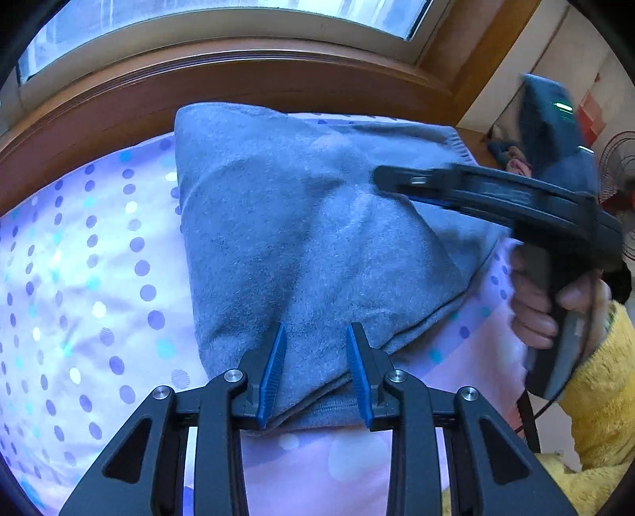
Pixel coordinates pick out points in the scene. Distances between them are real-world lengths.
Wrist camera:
- How much is the distance from pixel (512, 355) to pixel (185, 304)?
- That's roughly 31.4 centimetres.
- How far is pixel (409, 106) located from pixel (261, 303)?
- Looks like 41.9 centimetres.
- Along the viewing direction, how far away is pixel (370, 285)?
- About 13.6 centimetres from the camera.
- Kindly provide the distance between pixel (370, 285) and pixel (152, 102).
- It comes to 27.1 centimetres.
- Find the distance between pixel (185, 304) and the camera.
- 13.6 centimetres from the camera.
- What's the range from the camera to pixel (409, 106)?
- 33.8 centimetres, roughly.
- Would you say pixel (335, 69) sits under 13 centimetres away from the camera?
- No.
